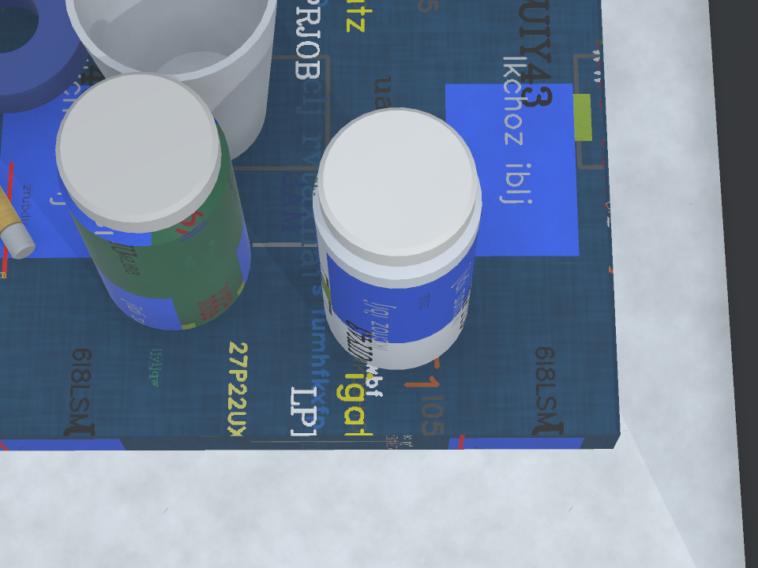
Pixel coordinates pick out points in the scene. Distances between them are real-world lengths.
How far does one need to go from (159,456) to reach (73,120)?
3.444ft

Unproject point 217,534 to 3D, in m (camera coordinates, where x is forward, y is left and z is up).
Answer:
(1.644, 0.147, -0.228)

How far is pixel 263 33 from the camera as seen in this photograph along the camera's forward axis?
0.675 m

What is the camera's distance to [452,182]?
622mm

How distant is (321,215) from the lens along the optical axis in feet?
2.091

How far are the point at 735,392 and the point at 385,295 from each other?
108.1 centimetres

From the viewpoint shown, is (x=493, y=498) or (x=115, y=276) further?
(x=493, y=498)

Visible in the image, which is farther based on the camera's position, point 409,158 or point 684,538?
point 684,538

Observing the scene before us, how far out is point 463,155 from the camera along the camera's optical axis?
0.625m

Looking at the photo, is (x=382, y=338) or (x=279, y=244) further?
(x=279, y=244)

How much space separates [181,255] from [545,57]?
0.698ft

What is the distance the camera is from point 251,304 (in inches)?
29.92

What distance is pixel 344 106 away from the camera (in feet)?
2.586

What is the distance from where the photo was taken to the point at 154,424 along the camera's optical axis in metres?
0.744

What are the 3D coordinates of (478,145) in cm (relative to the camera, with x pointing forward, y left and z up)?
(78.2, -4.3, 6.0)

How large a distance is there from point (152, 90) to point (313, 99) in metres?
0.151

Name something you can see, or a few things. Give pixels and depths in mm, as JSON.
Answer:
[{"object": "jar", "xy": [155, 199], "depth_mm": 635}]

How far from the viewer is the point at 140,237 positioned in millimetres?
649
